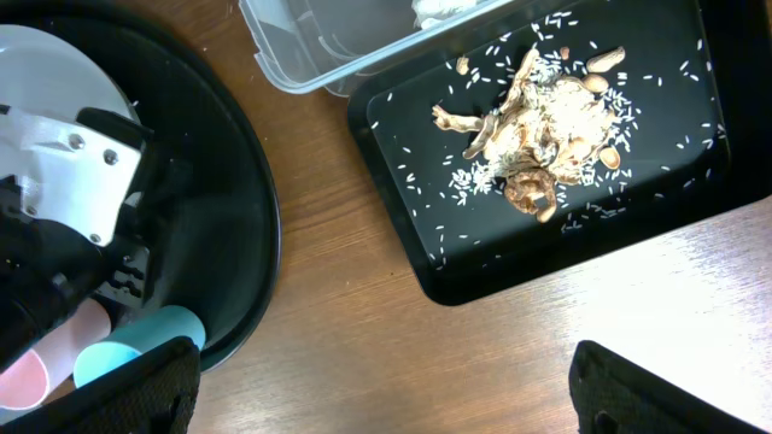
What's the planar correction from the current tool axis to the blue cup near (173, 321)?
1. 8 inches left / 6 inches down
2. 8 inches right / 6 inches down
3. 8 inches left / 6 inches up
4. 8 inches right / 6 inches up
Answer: 1
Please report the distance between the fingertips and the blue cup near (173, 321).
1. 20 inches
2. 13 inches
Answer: 2
